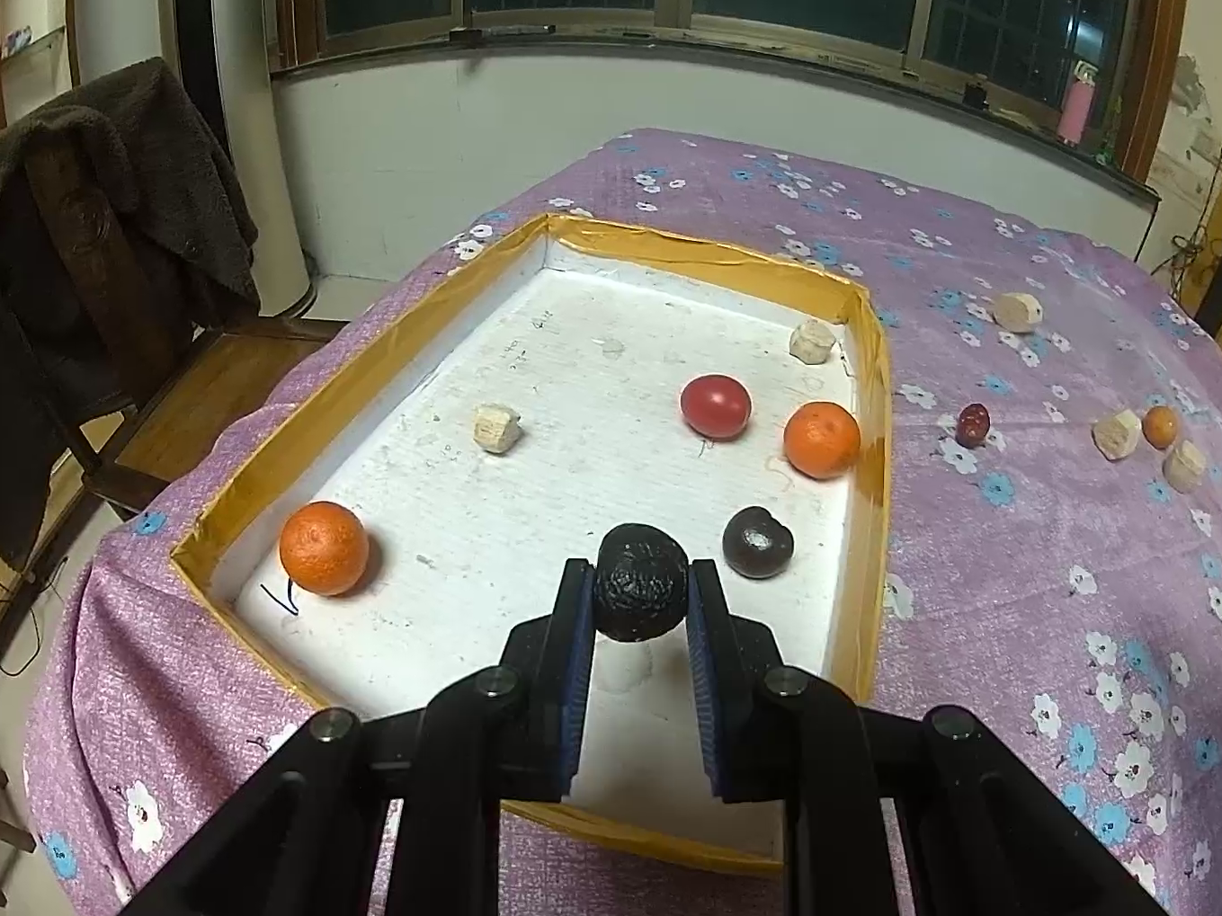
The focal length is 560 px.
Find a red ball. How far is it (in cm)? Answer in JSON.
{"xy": [713, 402], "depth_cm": 24.2}
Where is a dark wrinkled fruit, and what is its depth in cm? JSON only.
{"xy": [637, 596], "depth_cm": 10.8}
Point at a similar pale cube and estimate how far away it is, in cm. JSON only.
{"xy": [1017, 312], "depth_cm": 35.3}
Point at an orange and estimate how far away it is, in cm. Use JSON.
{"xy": [323, 547], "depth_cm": 16.4}
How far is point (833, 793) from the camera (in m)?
0.052
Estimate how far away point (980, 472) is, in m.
0.253
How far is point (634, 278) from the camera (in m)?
0.349
